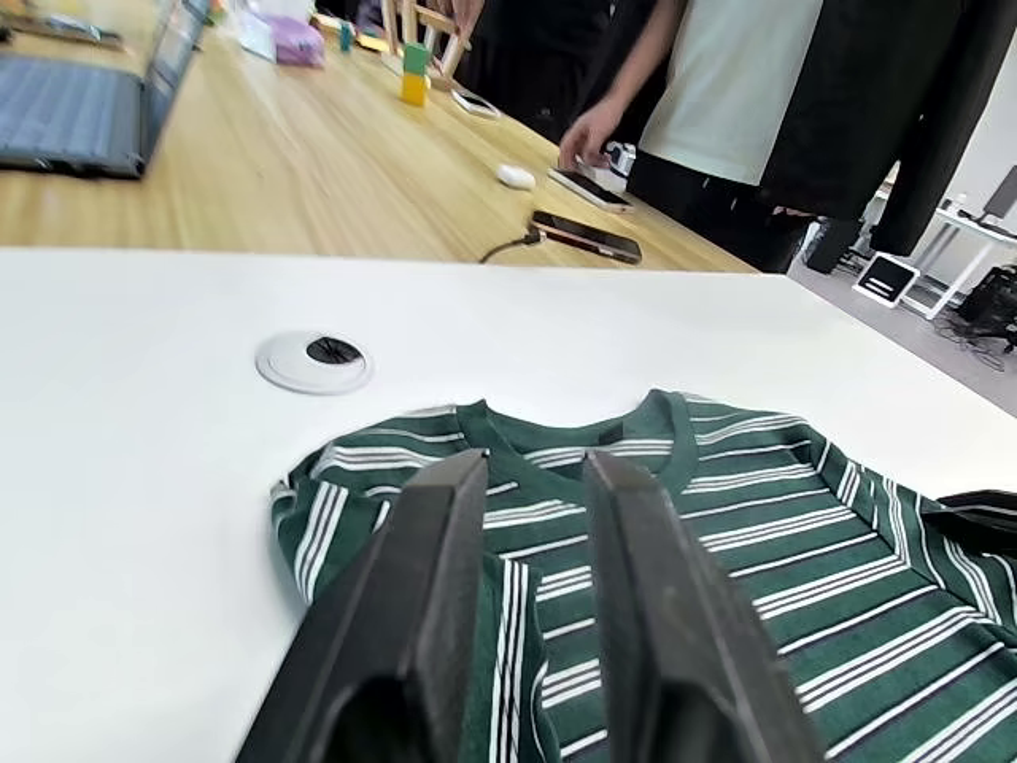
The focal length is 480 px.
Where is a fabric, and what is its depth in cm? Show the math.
Location: (725, 210)
Opposite edges: (632, 167), (797, 249)
Size in pixels = √((797 - 632)² + (249 - 167)²) = 184 px
Physical size ≈ 33.4 cm
Distance from the camera = focal length × physical size / size in pixels = 480 × 33.4 / 184 = 87.1 cm
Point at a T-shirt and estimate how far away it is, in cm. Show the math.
Location: (715, 123)
Opposite edges: (672, 55), (790, 96)
Size in pixels = √((790 - 672)² + (96 - 55)²) = 125 px
Physical size ≈ 21.3 cm
Distance from the camera = focal length × physical size / size in pixels = 480 × 21.3 / 125 = 81.8 cm
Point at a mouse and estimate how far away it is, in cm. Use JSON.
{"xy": [517, 178], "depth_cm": 70.5}
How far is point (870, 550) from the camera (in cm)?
26.4
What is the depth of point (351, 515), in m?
0.188
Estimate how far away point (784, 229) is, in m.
0.847
